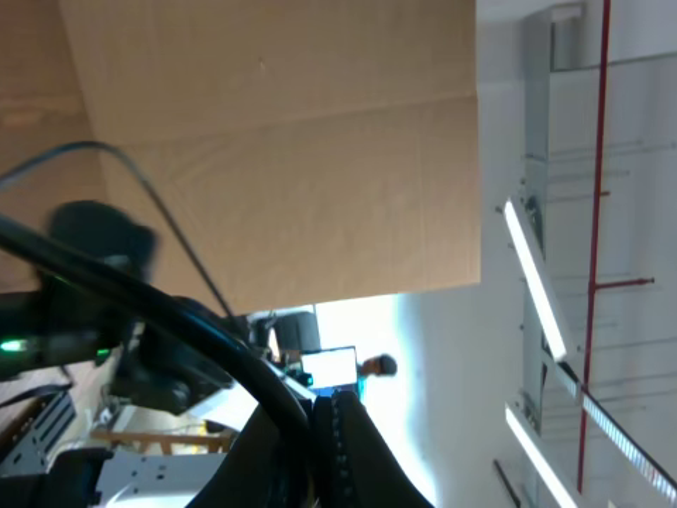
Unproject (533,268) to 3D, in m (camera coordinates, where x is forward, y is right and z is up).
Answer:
(3.189, 1.321, -0.101)

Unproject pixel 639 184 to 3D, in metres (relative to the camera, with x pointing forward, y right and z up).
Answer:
(3.039, 1.927, 0.448)

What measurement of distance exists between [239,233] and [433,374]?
319.4 cm

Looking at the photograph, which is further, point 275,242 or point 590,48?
point 590,48

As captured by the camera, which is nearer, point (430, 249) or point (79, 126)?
point (79, 126)

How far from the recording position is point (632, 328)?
10.922ft

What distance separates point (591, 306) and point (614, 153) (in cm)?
108.4

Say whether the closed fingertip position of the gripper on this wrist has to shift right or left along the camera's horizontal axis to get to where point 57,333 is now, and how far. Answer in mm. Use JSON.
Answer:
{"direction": "left", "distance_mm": 190}

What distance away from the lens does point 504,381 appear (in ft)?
12.720

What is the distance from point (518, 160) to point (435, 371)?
1.781 meters

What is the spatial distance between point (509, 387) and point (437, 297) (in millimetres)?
1048

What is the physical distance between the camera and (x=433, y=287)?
1058 millimetres

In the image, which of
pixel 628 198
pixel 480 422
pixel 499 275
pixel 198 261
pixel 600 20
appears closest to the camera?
pixel 198 261

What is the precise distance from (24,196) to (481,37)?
3217mm

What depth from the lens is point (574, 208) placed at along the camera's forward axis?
3.159 metres

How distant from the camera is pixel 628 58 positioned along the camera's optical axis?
272.2cm

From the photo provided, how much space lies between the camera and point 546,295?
307.8 cm

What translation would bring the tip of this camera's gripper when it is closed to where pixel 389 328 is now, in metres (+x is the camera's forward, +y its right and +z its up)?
(3.593, 0.411, -0.556)

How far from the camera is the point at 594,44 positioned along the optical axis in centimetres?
285.5

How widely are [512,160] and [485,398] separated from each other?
1.970 m

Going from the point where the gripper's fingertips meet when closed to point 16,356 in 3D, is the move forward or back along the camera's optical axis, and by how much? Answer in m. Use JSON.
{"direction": "forward", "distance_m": 0.200}

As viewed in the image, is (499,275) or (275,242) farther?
(499,275)

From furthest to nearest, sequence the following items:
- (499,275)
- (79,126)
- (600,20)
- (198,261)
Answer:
1. (499,275)
2. (600,20)
3. (198,261)
4. (79,126)

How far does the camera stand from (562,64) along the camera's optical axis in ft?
10.113

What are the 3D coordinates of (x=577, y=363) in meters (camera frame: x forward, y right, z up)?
(3.458, 1.751, -0.804)

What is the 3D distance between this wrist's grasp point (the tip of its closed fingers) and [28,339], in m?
0.288

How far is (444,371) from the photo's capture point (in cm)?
383.0
